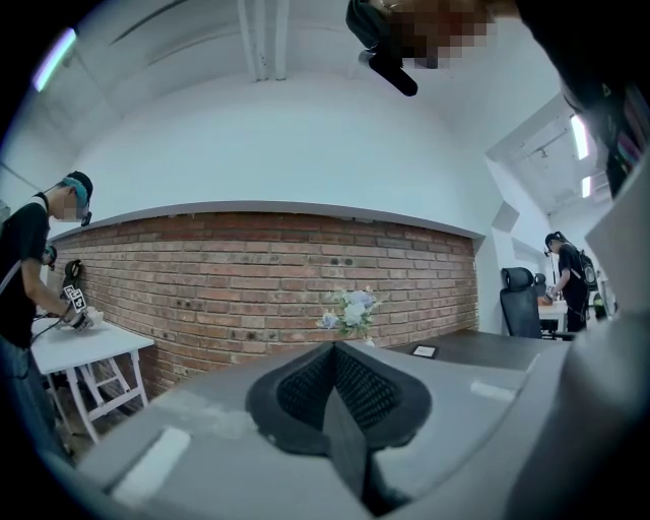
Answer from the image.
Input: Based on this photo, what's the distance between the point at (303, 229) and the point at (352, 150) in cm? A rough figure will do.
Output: 50 centimetres
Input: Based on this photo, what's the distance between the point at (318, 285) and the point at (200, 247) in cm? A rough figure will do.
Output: 61 centimetres
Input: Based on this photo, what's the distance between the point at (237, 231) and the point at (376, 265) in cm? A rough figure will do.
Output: 71 centimetres
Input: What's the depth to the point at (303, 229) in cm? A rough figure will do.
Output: 73 centimetres
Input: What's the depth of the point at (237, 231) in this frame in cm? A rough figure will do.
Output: 67 centimetres
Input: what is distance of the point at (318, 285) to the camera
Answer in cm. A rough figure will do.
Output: 69 centimetres
